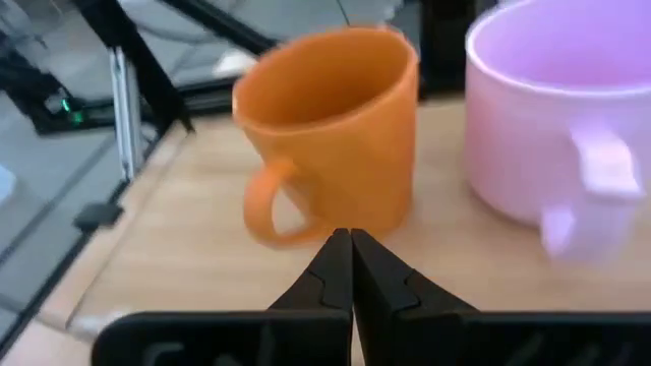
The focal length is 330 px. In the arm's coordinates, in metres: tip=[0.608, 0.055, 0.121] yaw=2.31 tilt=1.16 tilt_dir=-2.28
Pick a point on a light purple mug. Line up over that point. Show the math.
Light purple mug: at (556, 153)
Where the gripper would land: (385, 330)
Offset right in the image ≈ 0.082 m
Offset up in the image ≈ 0.039 m
Image right, in the arm's axes = (cos(yaw), sin(yaw)) = (cos(2.31), sin(2.31)) = (-0.674, 0.739)
Image up, in the arm's axes = (-sin(yaw), cos(yaw)) = (-0.739, -0.674)
Move = offset right · image right + offset up · image up = 0.082 · (-0.674, 0.739) + 0.039 · (-0.739, -0.674) = (-0.084, 0.034) m
Goal = tip + move = (0.608, 0.055) + (-0.084, 0.034) = (0.524, 0.089) m
Length of the move = √((-0.084)² + 0.034²) = 0.091 m
Lined up already (within 0.02 m)? 0.091 ≥ 0.02, so no
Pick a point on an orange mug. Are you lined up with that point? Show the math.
Orange mug: at (327, 95)
Where the gripper would land: (385, 330)
Offset right in the image ≈ -0.009 m
Offset up in the image ≈ 0.100 m
Image right, in the arm's axes = (cos(yaw), sin(yaw)) = (cos(2.31), sin(2.31)) = (-0.674, 0.739)
Image up, in the arm's axes = (-sin(yaw), cos(yaw)) = (-0.739, -0.674)
Move = offset right · image right + offset up · image up = -0.009 · (-0.674, 0.739) + 0.100 · (-0.739, -0.674) = (-0.068, -0.074) m
Goal = tip + move = (0.608, 0.055) + (-0.068, -0.074) = (0.540, -0.019) m
Length of the move = √((-0.068)² + (-0.074)²) = 0.100 m
Lined up (within 0.02 m)? 0.100 ≥ 0.02, so no
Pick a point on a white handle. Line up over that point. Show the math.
White handle: at (584, 227)
Where the gripper would land: (385, 330)
Offset right in the image ≈ 0.086 m
Offset up in the image ≈ 0.017 m
Image right, in the arm's axes = (cos(yaw), sin(yaw)) = (cos(2.31), sin(2.31)) = (-0.674, 0.739)
Image up, in the arm's axes = (-sin(yaw), cos(yaw)) = (-0.739, -0.674)
Move = offset right · image right + offset up · image up = 0.086 · (-0.674, 0.739) + 0.017 · (-0.739, -0.674) = (-0.071, 0.052) m
Goal = tip + move = (0.608, 0.055) + (-0.071, 0.052) = (0.537, 0.107) m
Length of the move = √((-0.071)² + 0.052²) = 0.088 m
Lined up already (within 0.02 m)? 0.088 ≥ 0.02, so no
